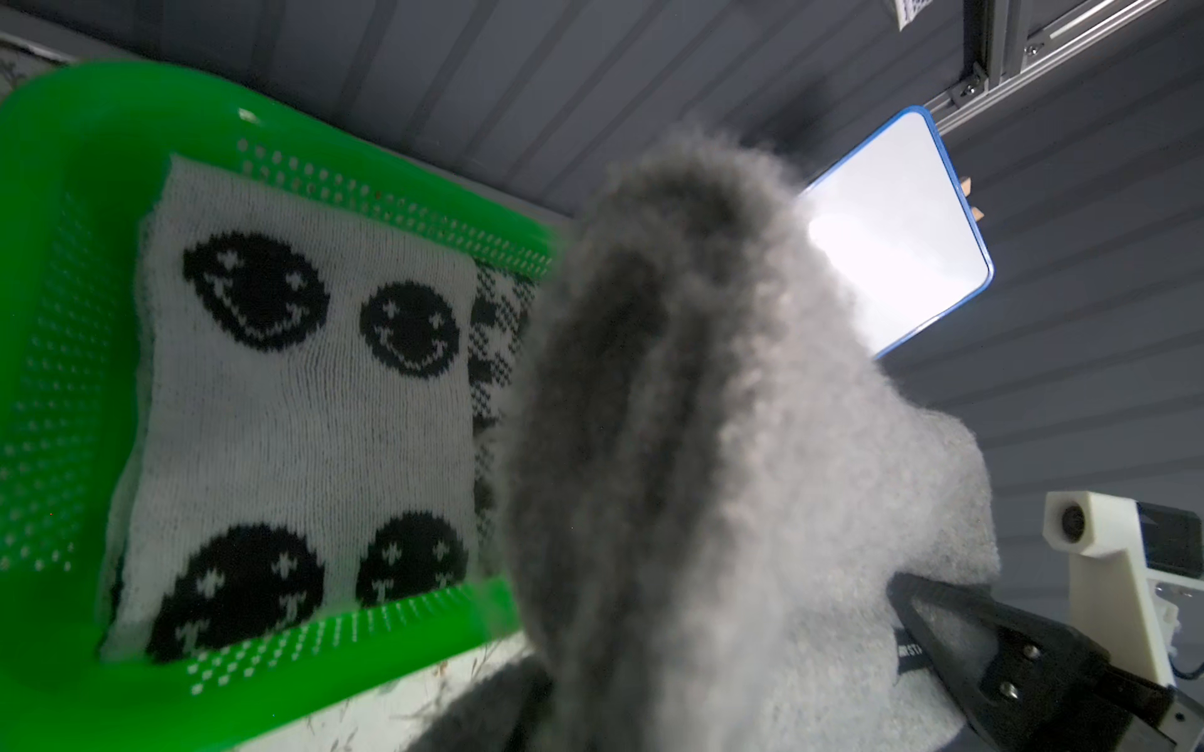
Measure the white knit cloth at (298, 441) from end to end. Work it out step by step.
Real size ≈ 20.6 cm
Opposite edges: (287, 625), (313, 202)
Apparent size = sqrt((313 - 287)^2 + (625 - 202)^2) = 424 px
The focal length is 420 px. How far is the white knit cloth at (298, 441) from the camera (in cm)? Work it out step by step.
Depth = focal length * real size / apparent size = 420 * 20.6 / 424 = 20.4 cm
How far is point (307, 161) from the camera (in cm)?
23.3
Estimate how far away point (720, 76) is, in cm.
42.4
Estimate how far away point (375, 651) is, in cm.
17.7
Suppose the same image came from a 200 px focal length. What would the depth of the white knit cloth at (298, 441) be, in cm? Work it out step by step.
Depth = focal length * real size / apparent size = 200 * 20.6 / 424 = 9.7 cm
